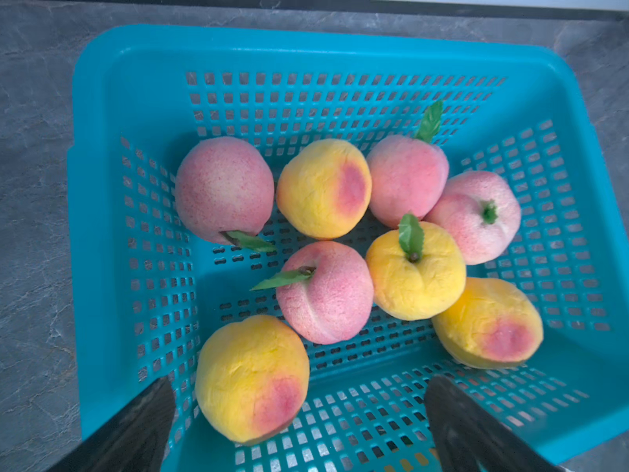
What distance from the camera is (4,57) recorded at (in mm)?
206

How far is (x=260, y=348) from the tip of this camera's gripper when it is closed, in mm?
78

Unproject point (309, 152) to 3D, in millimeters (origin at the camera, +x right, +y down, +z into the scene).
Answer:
(-4, -58, 196)

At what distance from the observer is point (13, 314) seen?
0.182m

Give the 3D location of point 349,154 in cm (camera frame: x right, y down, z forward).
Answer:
(2.5, -5.5, 19.4)

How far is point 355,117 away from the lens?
222 mm

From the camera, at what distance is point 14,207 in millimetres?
192

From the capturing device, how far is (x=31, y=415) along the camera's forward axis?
0.176 meters

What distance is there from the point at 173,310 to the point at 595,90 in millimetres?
611

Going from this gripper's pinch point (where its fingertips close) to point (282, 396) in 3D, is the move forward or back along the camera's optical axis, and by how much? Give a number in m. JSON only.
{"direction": "forward", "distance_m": 0.066}

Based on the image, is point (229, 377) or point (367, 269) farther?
point (367, 269)

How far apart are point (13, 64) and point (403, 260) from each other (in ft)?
1.162

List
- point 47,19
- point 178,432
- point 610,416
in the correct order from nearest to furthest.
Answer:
point 178,432, point 610,416, point 47,19

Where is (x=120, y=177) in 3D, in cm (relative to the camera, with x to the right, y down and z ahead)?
(-10.2, -2.9, 13.3)

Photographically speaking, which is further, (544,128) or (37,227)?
(544,128)

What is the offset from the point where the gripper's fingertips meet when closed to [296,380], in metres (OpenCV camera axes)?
(-0.006, 0.035, 0.073)

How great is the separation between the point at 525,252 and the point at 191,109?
1.007ft

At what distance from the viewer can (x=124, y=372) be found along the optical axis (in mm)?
114

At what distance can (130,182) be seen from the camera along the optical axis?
14.1cm

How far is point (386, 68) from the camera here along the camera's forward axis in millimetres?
188

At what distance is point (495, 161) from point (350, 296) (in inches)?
8.35

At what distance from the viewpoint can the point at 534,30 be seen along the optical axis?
40.0 cm

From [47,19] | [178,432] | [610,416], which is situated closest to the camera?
[178,432]

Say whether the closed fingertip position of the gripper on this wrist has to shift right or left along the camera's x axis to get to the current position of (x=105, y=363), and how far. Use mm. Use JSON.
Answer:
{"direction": "left", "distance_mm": 86}

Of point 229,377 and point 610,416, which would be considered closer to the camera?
point 229,377

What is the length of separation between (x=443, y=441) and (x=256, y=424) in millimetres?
109

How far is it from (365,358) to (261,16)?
13.52 inches
